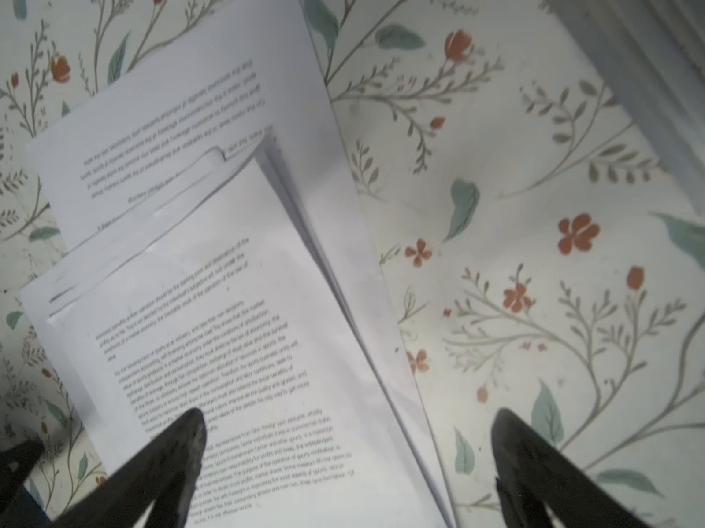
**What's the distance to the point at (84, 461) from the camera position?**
About 24.3 centimeters from the camera.

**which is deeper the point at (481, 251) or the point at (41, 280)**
The point at (41, 280) is more distant.

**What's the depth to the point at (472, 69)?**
About 13.0 centimeters from the camera.

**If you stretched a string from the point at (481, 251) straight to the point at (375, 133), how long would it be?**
They're about 7.4 centimeters apart.

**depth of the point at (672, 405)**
Approximately 13.4 centimeters.

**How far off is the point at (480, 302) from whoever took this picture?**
Looks like 14.6 centimeters.

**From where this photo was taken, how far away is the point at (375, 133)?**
Approximately 14.4 centimeters.

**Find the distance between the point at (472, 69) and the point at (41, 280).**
Just about 31.3 centimeters.

